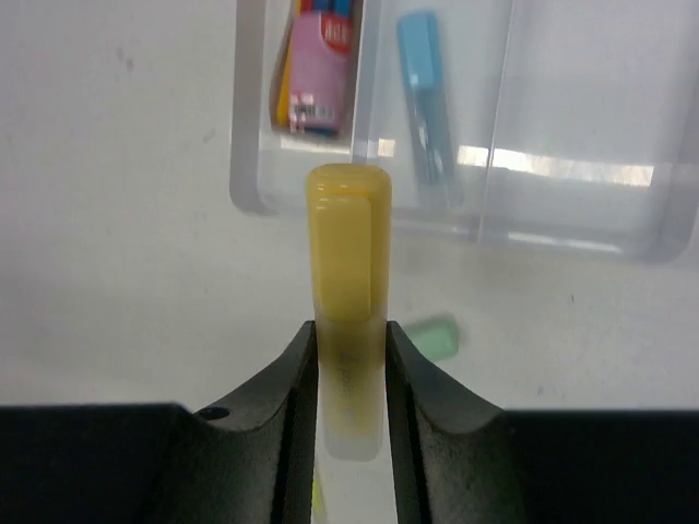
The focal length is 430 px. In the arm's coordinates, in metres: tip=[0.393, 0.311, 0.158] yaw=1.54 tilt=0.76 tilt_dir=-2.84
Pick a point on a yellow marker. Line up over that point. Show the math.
Yellow marker: pixel (347, 241)
Where the gripper would land: (354, 320)
Error right in the picture ≈ 0.007 m
Error up in the picture ≈ 0.030 m
Picture right, in the arm's axes = (cos(yaw), sin(yaw)) = (cos(1.54), sin(1.54)) = (0.031, 1.000)
Picture up, in the arm's axes = (-sin(yaw), cos(yaw)) = (-1.000, 0.031)
Move = error right × picture right + error up × picture up = 0.007 × (0.031, 1.000) + 0.030 × (-1.000, 0.031) = (-0.030, 0.008) m
New position = tip + move = (0.393, 0.311) + (-0.030, 0.008) = (0.363, 0.319) m
Distance to move = √((-0.030)² + 0.008²) = 0.031 m
Lined up before moving (within 0.02 m)? 0.031 ≥ 0.02, so no
